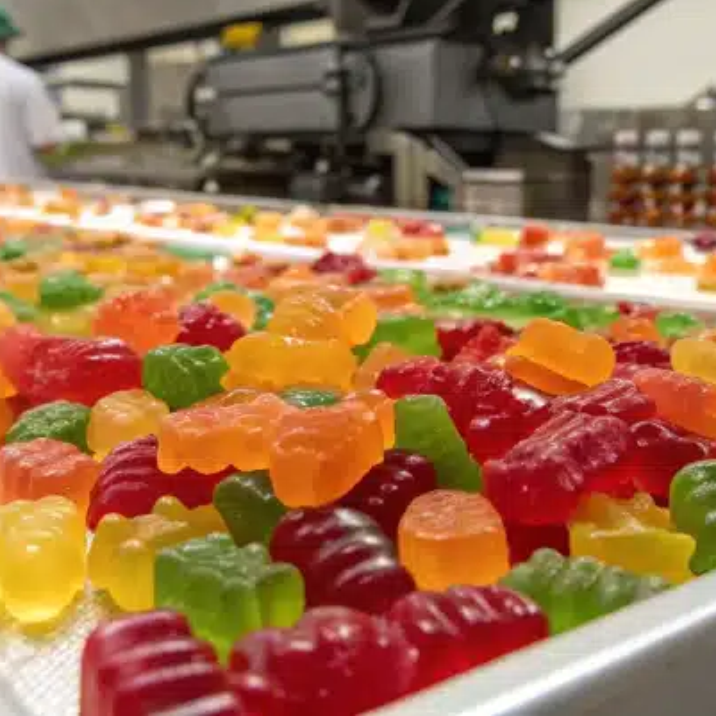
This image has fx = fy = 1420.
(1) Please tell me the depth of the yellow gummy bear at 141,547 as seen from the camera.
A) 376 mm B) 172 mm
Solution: B) 172 mm
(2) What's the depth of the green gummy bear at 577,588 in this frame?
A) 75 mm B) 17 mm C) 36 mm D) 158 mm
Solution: D) 158 mm
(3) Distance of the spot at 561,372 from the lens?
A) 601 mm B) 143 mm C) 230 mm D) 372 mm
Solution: C) 230 mm
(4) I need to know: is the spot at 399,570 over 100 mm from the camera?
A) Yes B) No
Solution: A) Yes
